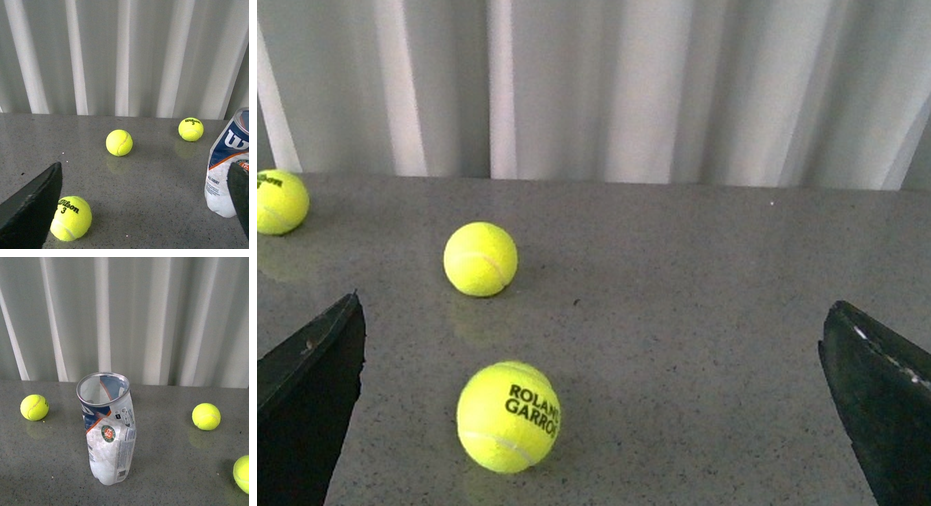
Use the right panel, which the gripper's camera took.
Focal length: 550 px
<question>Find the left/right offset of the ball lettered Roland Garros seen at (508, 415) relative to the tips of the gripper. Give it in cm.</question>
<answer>Left by 2.7 centimetres.</answer>
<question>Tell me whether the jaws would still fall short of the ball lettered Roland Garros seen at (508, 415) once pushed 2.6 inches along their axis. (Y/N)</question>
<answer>Y.</answer>
